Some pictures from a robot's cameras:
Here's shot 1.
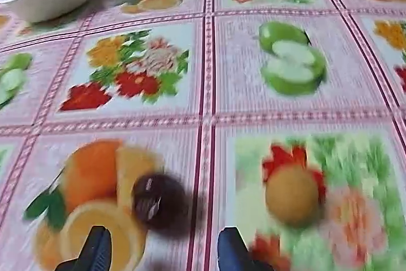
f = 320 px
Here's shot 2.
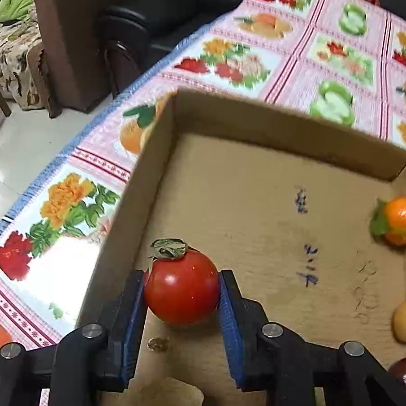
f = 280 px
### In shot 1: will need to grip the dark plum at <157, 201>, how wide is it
2.5 centimeters

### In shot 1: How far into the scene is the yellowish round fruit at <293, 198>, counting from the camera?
12.8 centimeters

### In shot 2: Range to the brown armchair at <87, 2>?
91.0 centimeters

